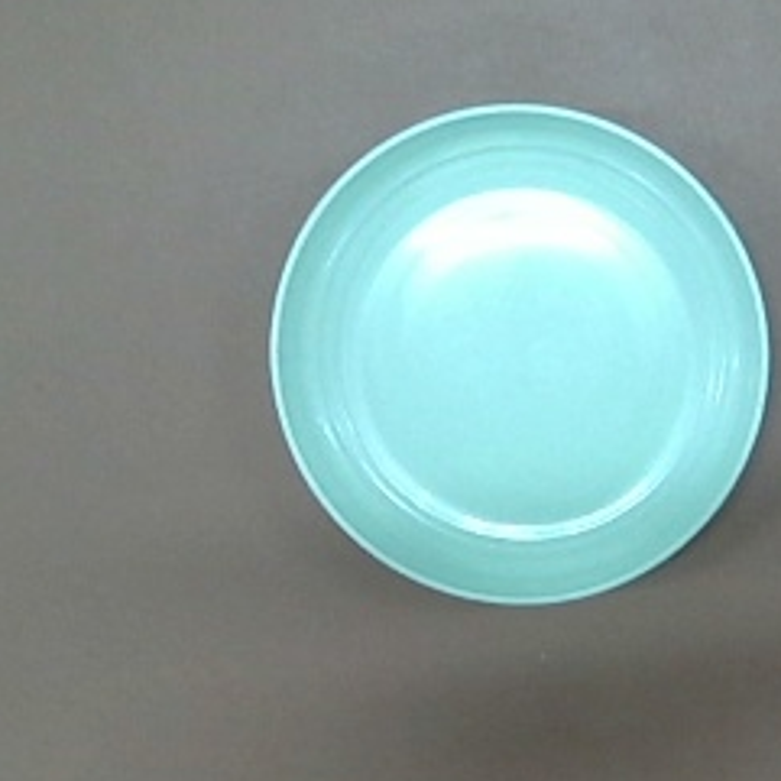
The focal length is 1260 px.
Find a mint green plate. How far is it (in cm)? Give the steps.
Pixel: (520, 328)
Edges: (520, 105), (520, 601)
Size in the image = 601 − 105 = 496 px
True size ≈ 19.6 cm
Distance from the camera = focal length × true size / size in the image = 1260 × 19.6 / 496 = 49.8 cm
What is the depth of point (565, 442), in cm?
51.9
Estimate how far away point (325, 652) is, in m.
0.550
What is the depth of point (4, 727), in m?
0.563
